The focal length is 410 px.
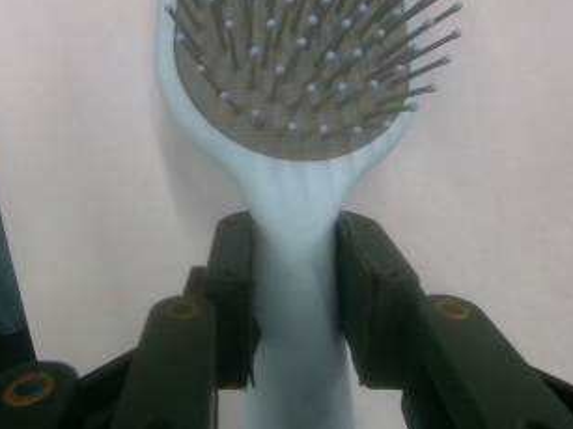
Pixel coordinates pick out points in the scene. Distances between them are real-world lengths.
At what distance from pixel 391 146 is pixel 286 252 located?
0.043 metres

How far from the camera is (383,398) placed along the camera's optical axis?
0.162 metres

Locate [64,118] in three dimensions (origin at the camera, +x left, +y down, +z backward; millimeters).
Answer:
(84, -36, -147)

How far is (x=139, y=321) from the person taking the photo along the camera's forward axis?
0.499 ft

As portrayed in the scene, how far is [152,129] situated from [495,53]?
126 millimetres

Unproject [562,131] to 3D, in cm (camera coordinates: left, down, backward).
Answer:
(-9.6, -2.9, -14.8)

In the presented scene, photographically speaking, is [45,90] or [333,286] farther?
[45,90]

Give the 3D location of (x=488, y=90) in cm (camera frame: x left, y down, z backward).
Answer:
(-7.1, -4.4, -14.8)

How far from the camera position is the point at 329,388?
92 mm

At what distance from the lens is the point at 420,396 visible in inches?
2.77

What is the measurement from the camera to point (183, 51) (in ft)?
0.324

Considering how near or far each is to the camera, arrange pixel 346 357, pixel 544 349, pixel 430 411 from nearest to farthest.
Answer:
pixel 430 411 → pixel 346 357 → pixel 544 349

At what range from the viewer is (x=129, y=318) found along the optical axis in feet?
0.498

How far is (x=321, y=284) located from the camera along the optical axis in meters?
0.095

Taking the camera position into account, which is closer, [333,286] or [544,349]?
[333,286]

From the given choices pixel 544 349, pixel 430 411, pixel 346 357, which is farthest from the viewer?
pixel 544 349

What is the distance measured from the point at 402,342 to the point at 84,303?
0.124 m

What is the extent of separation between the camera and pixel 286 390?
92mm

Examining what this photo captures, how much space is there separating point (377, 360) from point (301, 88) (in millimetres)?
64

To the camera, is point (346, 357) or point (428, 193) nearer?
point (346, 357)

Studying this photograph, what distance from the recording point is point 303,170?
103mm

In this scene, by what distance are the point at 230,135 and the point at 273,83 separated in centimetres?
1.6

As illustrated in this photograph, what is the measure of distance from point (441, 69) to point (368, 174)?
45 mm
